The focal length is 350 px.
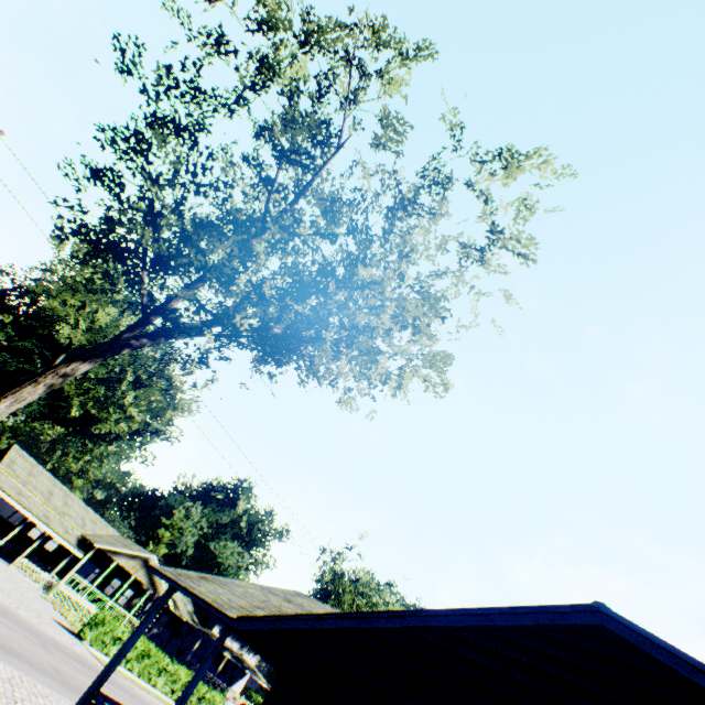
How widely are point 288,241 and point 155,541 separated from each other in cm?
6738

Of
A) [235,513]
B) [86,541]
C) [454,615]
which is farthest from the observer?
[235,513]

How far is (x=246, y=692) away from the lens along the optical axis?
66438mm

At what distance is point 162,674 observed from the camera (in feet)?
90.2

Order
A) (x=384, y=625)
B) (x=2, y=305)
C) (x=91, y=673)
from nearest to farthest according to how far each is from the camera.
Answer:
(x=384, y=625) → (x=91, y=673) → (x=2, y=305)

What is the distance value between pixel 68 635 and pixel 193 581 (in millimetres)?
22986

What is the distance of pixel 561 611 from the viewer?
500 cm

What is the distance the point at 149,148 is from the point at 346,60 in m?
6.37

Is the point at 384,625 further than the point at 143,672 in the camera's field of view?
No

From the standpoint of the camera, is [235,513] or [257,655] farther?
[235,513]

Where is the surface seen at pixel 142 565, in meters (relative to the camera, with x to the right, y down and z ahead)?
(-21.41, 21.75, 35.97)

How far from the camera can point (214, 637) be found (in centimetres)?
4478

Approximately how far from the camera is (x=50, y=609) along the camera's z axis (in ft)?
84.8

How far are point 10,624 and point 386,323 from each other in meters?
23.6

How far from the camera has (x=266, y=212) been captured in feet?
36.1

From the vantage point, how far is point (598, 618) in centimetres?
479

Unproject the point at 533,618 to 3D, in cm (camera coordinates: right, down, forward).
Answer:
(263, 386, 511)

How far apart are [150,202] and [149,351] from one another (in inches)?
2433

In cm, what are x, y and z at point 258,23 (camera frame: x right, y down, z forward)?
(-199, -695, 745)

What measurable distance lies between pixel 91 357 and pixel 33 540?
38.5 m

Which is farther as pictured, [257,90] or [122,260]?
[257,90]

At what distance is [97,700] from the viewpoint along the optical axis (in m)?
7.99

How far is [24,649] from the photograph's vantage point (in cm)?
1559
